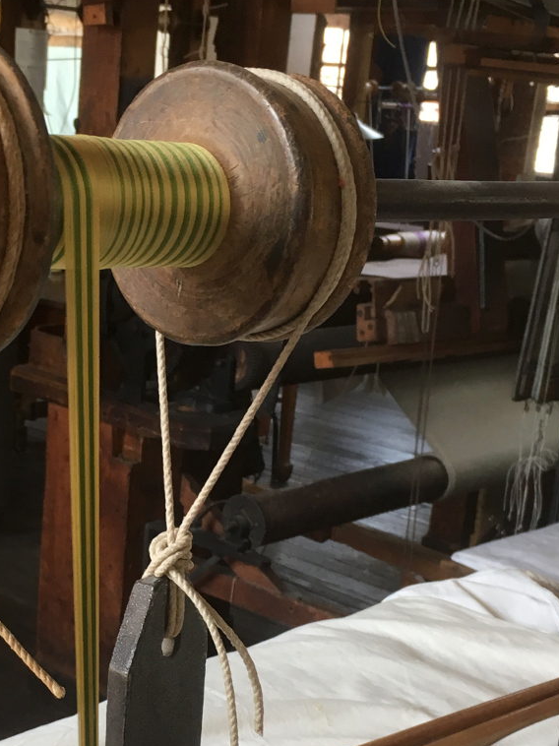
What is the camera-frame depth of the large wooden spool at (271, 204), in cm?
67.3
